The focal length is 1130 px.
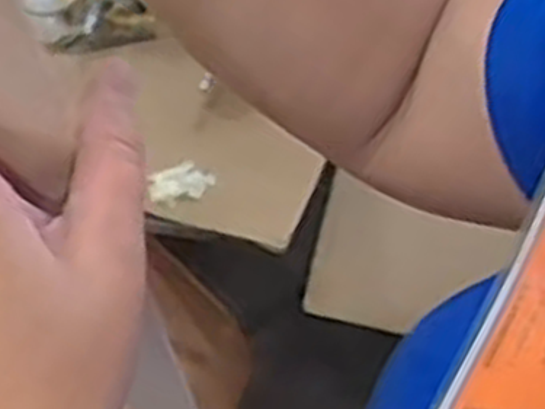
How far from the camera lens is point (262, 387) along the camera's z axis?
63.10 inches

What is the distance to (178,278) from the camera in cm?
109.2

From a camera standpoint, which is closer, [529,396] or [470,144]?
[529,396]

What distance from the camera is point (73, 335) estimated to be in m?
0.279

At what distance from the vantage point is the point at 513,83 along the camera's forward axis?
0.365 m

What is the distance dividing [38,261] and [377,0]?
0.162 metres

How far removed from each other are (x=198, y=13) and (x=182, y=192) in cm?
66.8

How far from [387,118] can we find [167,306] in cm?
69.0

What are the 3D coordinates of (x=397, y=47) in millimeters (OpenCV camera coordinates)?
(43, -54, 390)

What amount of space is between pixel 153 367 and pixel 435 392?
0.495 metres

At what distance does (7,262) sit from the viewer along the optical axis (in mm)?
267

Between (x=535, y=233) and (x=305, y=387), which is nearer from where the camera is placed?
(x=535, y=233)

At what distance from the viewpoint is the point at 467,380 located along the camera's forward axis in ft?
1.000

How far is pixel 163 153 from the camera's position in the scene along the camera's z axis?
3.454 feet

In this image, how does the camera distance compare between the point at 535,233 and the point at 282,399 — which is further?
the point at 282,399

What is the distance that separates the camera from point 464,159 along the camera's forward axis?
404 millimetres

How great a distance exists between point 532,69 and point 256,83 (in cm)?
10.1

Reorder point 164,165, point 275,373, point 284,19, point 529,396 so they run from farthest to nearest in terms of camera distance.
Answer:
point 275,373, point 164,165, point 284,19, point 529,396

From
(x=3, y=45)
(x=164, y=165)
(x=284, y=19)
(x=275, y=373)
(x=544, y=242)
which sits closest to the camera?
(x=3, y=45)

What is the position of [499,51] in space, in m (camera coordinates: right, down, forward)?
(0.076, -0.051, 0.376)

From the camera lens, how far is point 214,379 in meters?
1.094

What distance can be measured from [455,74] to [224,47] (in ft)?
0.266

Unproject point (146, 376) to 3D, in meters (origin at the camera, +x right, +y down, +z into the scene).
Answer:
(-0.088, 0.119, 0.788)
